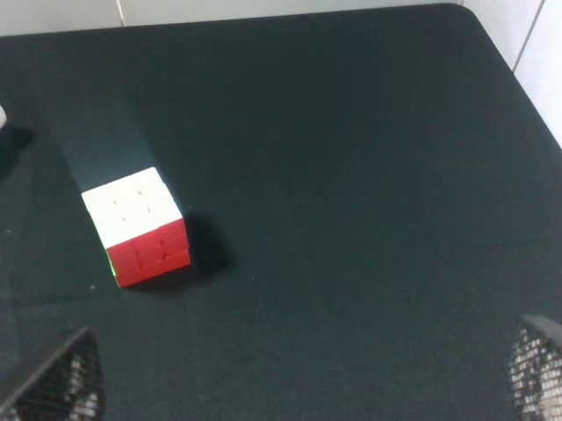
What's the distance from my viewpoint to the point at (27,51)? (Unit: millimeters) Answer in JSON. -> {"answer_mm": 600}
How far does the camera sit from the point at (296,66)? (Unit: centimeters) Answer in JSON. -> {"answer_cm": 59.3}
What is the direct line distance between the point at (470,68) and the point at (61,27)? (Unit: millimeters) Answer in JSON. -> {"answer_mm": 468}
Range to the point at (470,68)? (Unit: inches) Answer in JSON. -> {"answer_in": 23.4}
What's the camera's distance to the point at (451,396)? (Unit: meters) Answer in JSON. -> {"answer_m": 0.369}
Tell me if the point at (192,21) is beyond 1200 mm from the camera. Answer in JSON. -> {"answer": false}
